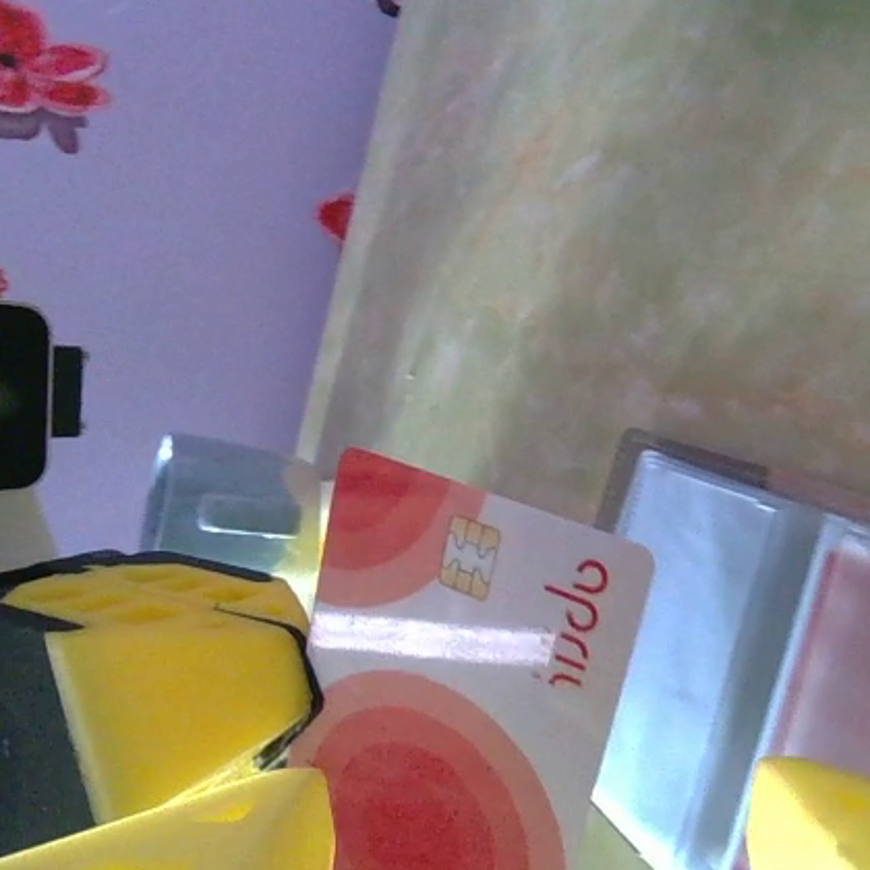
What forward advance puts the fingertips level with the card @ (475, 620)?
Only counting the approach direction, the card @ (475, 620) is forward of the fingertip plane by 3.2 centimetres.
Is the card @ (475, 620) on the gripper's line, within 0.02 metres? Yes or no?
Yes
